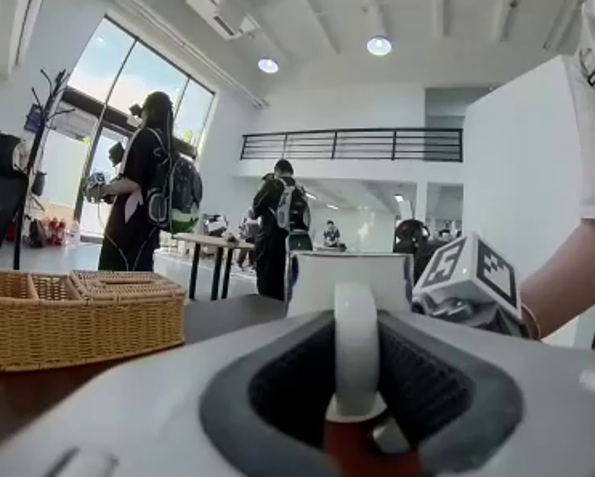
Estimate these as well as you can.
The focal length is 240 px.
Tell me how much more distant the surface at [287, 89] is than the surface at [422, 21]. Use meters. Answer in a sentence. It's 2.67m deeper.
Find the distance between the surface at [334, 40] and the surface at [368, 392]. Use meters. Tell me briefly. About 6.73m.
Tell me the distance from the viewpoint to the surface at [334, 40]. Use meters. Tell me briefly. 4.67m.
